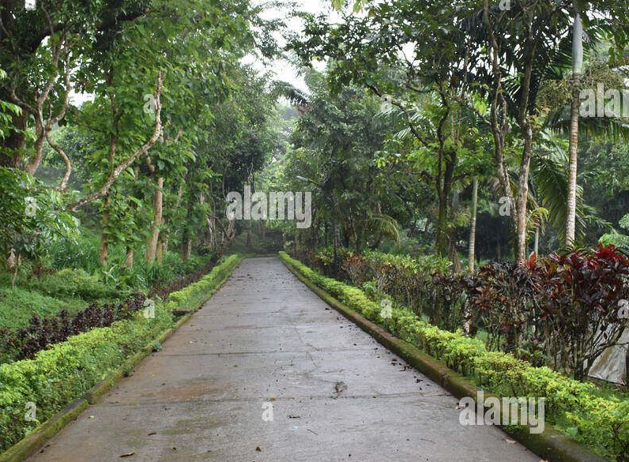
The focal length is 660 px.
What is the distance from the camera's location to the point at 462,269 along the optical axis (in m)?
13.6

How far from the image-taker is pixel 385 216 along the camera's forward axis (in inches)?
845

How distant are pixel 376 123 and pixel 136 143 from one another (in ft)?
33.9

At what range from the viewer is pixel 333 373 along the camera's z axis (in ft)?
27.0

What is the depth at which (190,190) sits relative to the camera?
23651 millimetres

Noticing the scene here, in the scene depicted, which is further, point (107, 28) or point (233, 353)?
point (107, 28)

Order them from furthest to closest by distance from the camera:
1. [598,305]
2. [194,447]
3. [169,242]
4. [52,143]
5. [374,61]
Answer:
[169,242] > [374,61] > [52,143] > [598,305] > [194,447]

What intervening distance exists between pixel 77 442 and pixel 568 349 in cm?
476

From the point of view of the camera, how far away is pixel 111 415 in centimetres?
634

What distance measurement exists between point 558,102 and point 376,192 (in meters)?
9.61

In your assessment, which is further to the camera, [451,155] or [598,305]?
[451,155]

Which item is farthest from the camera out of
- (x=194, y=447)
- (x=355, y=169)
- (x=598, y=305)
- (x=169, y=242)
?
(x=169, y=242)

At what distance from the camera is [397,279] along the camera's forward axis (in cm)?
1333

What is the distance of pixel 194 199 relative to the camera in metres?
26.4

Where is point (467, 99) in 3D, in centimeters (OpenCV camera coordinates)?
(302, -260, 1346)

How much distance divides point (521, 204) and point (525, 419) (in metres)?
4.90

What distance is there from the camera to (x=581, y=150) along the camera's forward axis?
96.0 ft

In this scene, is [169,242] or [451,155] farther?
[169,242]

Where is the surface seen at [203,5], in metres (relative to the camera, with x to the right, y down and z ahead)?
(-2.00, -4.04, 11.81)

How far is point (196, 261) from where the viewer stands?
3091cm

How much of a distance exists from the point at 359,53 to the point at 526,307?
603cm

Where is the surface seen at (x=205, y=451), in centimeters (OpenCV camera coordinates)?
(-85, 172, 508)

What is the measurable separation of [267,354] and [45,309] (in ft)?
13.9
